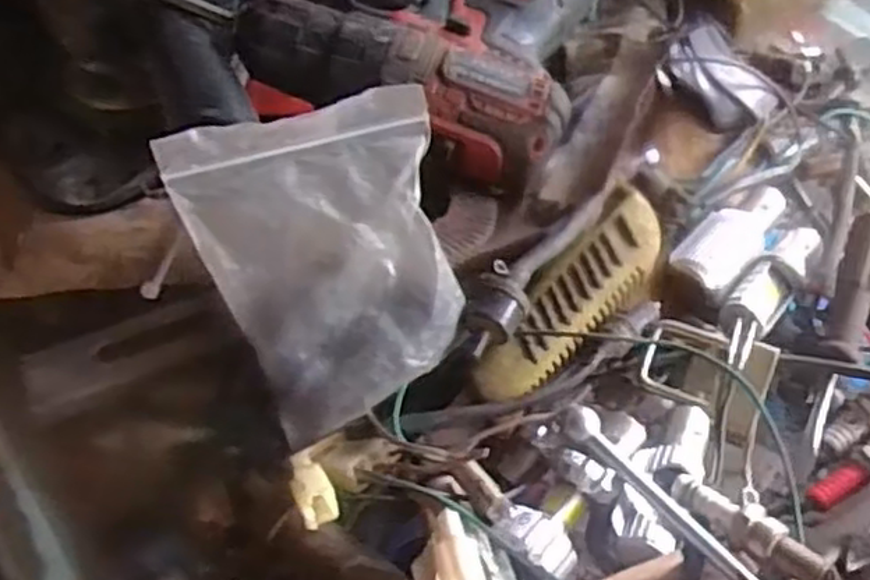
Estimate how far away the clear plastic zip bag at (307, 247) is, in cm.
33.9
